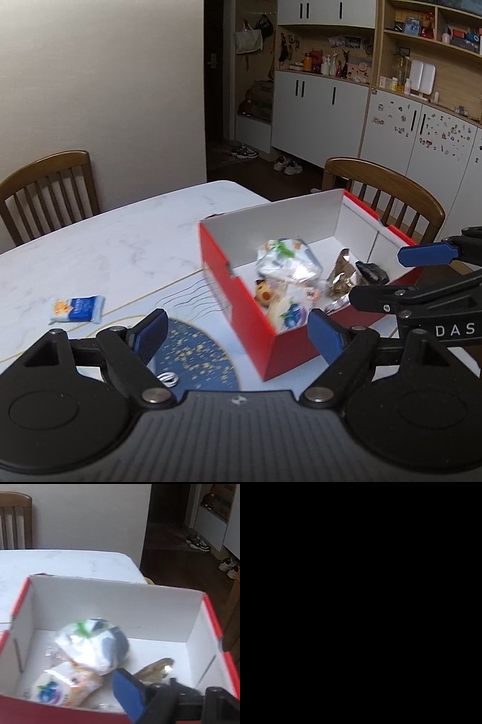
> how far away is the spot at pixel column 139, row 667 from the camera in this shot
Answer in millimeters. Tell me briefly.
I'd say 402 millimeters.
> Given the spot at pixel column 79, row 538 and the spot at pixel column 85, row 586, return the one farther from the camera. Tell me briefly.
It would be the spot at pixel column 79, row 538.
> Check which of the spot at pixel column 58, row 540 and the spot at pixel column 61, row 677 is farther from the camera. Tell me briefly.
That's the spot at pixel column 58, row 540.
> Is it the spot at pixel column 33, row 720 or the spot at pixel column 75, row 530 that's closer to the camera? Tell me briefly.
The nearer one is the spot at pixel column 33, row 720.
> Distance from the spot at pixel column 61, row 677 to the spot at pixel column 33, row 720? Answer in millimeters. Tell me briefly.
Just about 63 millimeters.
